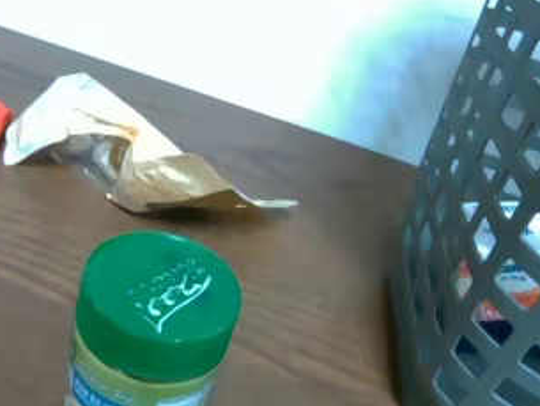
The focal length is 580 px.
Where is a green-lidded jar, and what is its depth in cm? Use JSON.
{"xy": [160, 293], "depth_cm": 22.7}
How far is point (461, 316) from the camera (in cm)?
27.0
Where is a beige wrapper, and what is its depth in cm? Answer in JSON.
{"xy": [78, 124], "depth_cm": 40.6}
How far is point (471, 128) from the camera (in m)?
0.30
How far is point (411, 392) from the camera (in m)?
0.33
